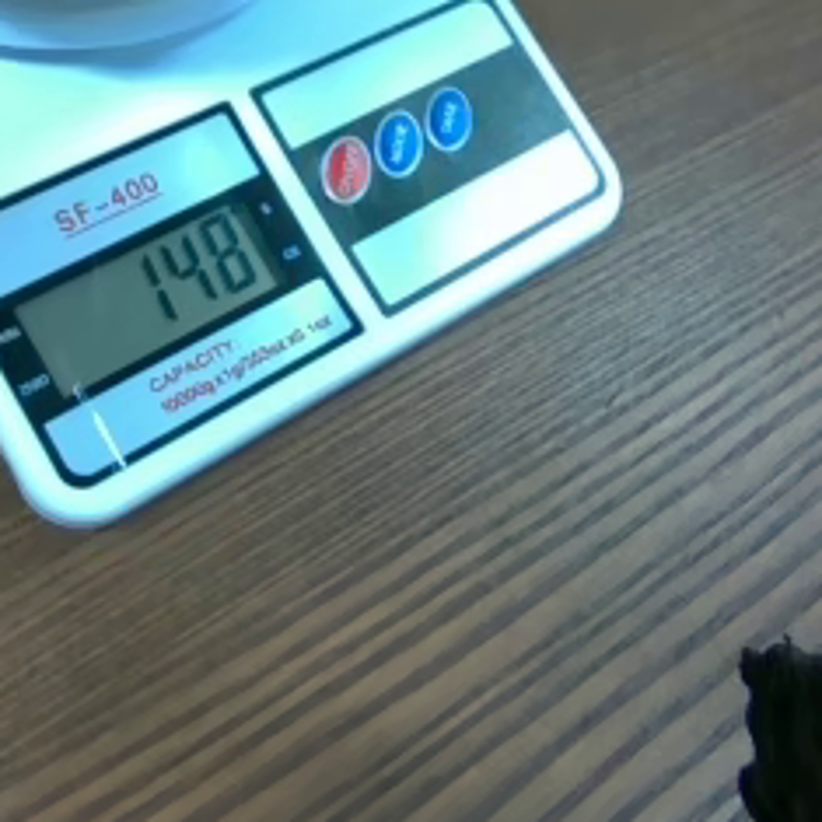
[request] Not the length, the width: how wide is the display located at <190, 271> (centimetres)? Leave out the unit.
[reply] 2.0
